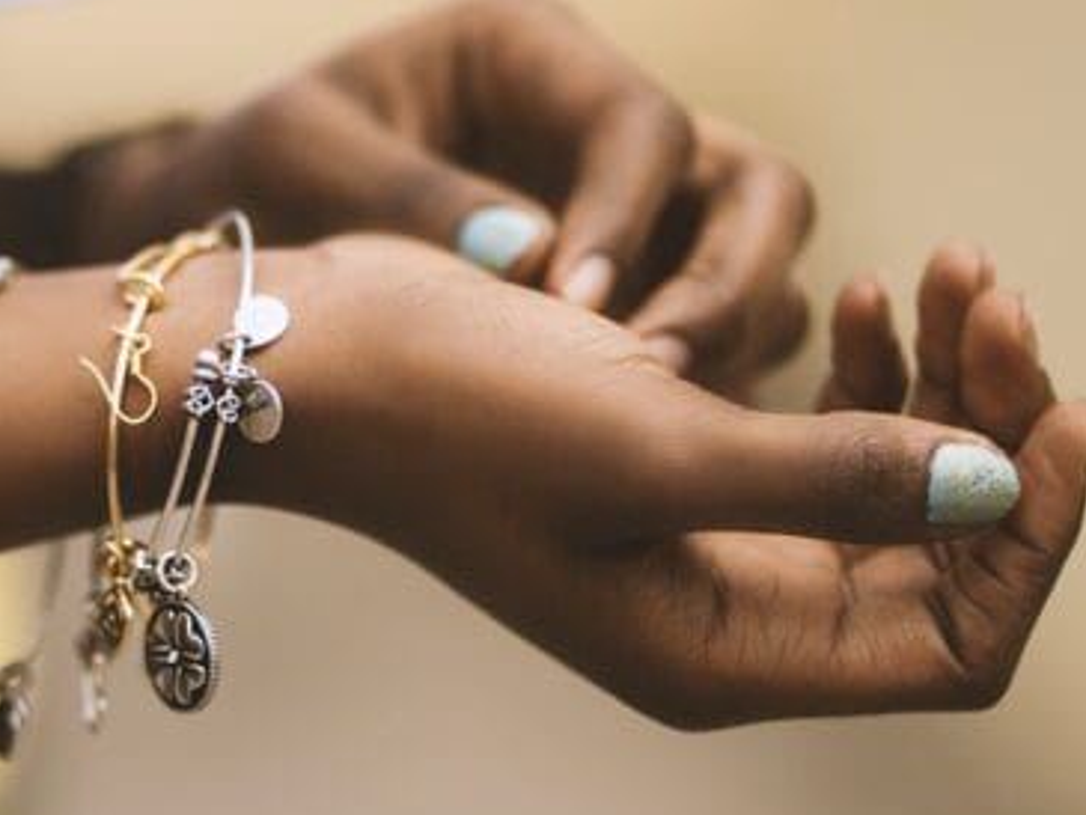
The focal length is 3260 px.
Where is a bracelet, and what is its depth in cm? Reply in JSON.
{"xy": [19, 667], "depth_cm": 53.5}
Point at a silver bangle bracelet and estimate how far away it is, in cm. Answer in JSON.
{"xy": [177, 527], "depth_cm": 51.5}
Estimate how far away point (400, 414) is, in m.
0.479
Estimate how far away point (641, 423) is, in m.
0.455
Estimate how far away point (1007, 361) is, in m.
0.484
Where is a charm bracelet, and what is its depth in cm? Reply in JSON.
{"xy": [123, 414], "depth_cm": 49.6}
